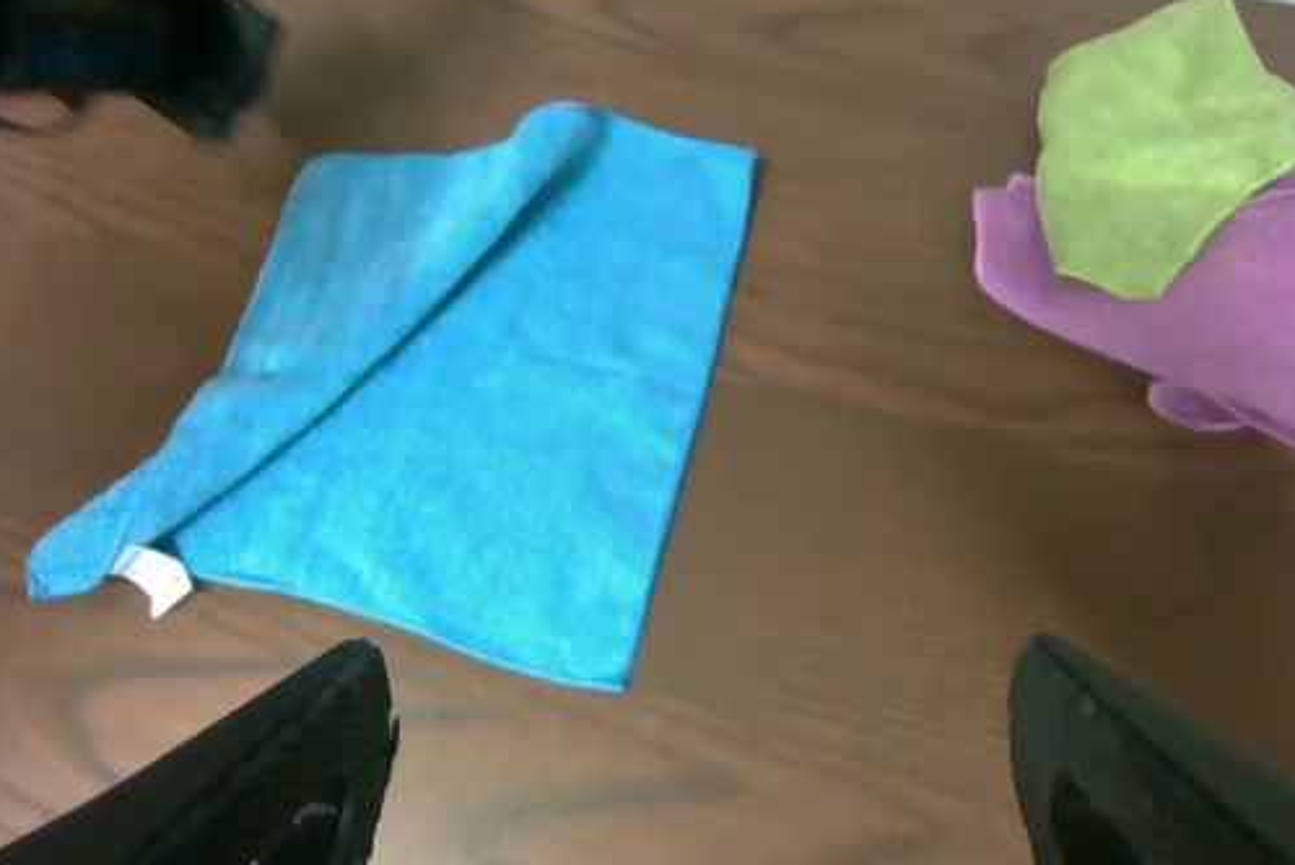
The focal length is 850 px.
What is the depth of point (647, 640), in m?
0.372
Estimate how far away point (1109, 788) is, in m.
0.069
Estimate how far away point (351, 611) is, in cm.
37.8
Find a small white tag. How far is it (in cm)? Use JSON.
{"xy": [157, 570], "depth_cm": 38.1}
